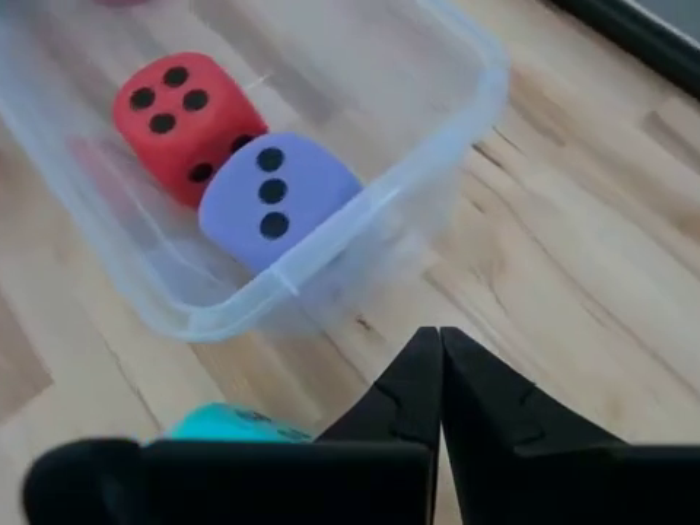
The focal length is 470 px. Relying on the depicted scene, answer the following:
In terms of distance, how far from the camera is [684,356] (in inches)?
11.09

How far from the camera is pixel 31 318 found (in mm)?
373

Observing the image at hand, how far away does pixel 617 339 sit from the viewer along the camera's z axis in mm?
293

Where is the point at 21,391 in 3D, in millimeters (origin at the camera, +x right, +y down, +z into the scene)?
(-230, 91, 355)

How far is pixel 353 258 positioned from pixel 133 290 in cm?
17.4

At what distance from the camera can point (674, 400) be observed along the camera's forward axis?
0.275m

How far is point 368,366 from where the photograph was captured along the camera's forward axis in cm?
31.7

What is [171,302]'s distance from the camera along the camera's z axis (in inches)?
7.54

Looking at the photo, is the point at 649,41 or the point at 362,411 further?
the point at 649,41

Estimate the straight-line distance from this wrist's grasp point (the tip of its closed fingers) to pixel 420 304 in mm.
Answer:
219

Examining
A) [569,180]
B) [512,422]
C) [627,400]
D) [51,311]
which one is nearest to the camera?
[512,422]

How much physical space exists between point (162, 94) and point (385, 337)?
21.3cm

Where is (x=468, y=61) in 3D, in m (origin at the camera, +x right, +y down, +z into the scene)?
(0.099, -0.166, 0.385)

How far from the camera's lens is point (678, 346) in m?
0.284

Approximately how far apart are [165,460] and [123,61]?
0.493 metres

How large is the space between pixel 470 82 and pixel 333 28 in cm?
13.4

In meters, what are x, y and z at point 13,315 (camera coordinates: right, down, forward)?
(-0.249, 0.040, 0.377)

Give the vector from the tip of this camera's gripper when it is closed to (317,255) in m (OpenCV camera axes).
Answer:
(-0.033, -0.021, 0.082)

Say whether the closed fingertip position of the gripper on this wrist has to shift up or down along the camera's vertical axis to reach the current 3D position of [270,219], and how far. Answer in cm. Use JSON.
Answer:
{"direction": "up", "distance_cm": 4.3}

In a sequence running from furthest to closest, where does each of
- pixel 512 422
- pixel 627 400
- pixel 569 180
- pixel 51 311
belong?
pixel 51 311, pixel 569 180, pixel 627 400, pixel 512 422

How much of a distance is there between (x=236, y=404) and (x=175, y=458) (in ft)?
1.000

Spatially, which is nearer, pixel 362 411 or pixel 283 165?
pixel 362 411

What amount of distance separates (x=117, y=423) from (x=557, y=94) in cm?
40.2

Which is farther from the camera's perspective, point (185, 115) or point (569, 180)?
point (569, 180)

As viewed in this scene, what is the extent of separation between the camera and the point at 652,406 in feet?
0.906

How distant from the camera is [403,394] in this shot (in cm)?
7.1

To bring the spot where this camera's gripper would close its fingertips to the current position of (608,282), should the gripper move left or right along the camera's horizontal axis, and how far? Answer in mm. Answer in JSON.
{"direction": "right", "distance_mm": 154}
